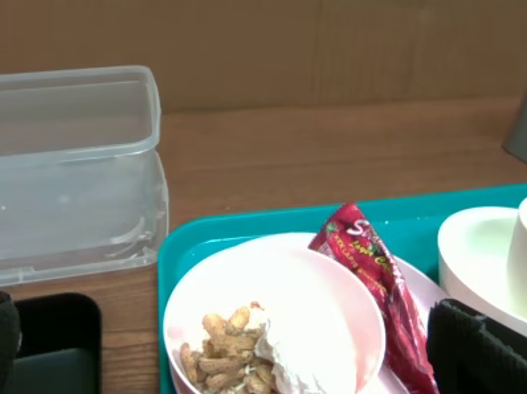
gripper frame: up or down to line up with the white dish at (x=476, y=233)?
You'd move down.
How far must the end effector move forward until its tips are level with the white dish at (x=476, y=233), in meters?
That'd be 0.194 meters.
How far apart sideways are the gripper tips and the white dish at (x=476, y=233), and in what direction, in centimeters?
Roughly 18.7 centimeters to the right.
